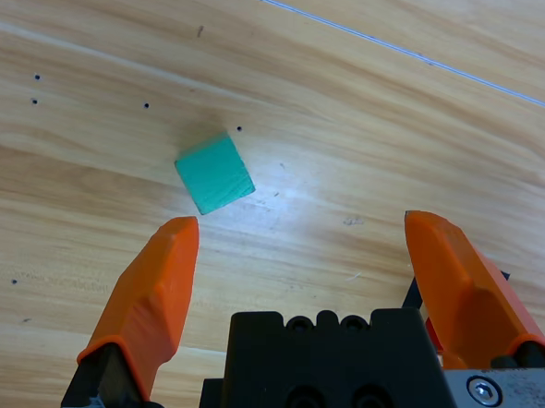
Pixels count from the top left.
Question: What depth does the camera see pixel (337, 77) at in cm? Digits only.
Answer: 27.2

Question: Give me the range from the camera to the green cube. I need it in cm. Digits only.
Answer: 23.7

